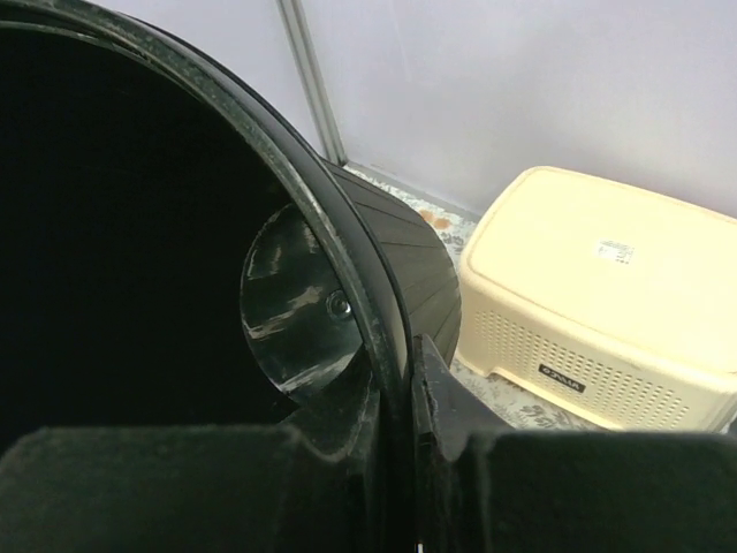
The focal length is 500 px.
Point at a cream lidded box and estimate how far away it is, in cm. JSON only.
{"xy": [622, 289], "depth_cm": 54.9}
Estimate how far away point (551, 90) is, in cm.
65.1
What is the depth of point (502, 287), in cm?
57.5
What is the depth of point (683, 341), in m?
0.50
